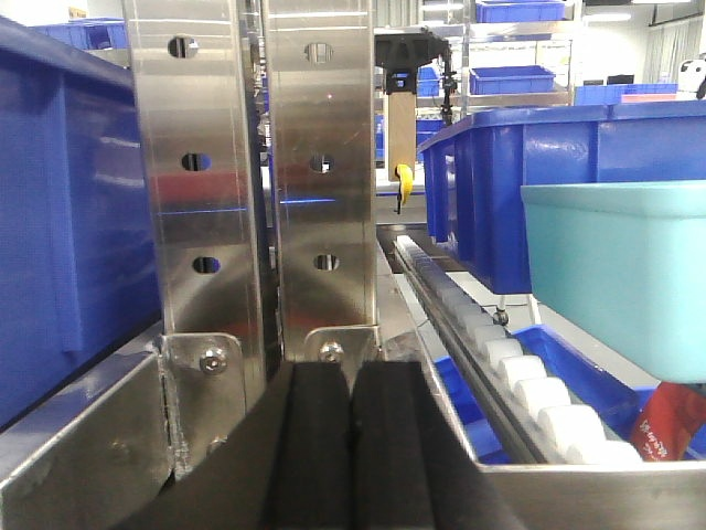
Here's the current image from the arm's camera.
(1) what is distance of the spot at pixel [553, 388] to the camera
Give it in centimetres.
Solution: ~30.5 centimetres
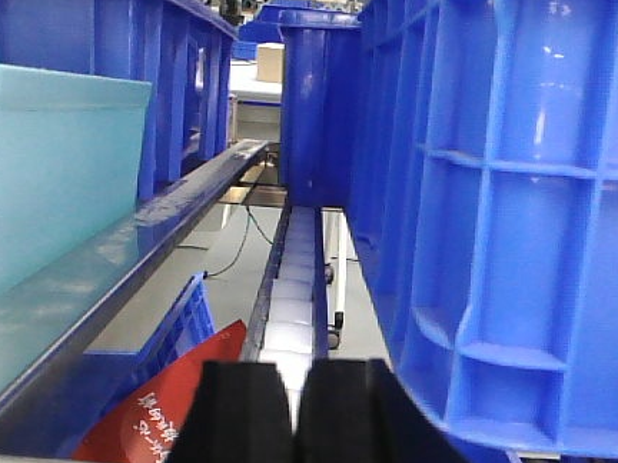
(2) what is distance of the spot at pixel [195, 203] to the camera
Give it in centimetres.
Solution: ~52.4 centimetres
